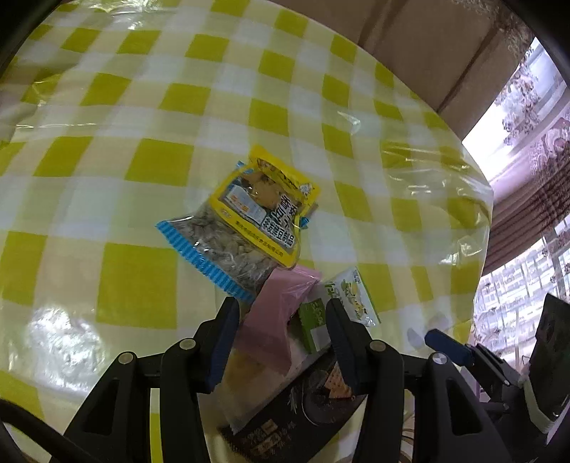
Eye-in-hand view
Query: From the camera's point of view, is the table at [143, 118] or the spot at pixel [298, 369] farther away?
Result: the table at [143, 118]
Query: The spot at pixel [283, 395] and the white-green packet at [351, 296]: which one is nearer to the camera?
Result: the spot at pixel [283, 395]
Query: Depth check: is the pink packet at [278, 306] in front of the yellow packet at [265, 205] from the camera's point of view?
Result: yes
Query: How much farther off is the spot at pixel [343, 259] than the dark packet at [296, 413]?
Result: 9.8 cm
Query: Tell me the distance between the dark packet at [296, 413] and the pink packet at [278, 306].
Result: 7.4 cm
Query: Which one is more in the foreground, the spot at pixel [418, 141] or the spot at pixel [256, 73]?
Result: the spot at pixel [256, 73]
Query: Please report the distance between the lens and the spot at pixel [390, 239].
Result: 26.6 cm
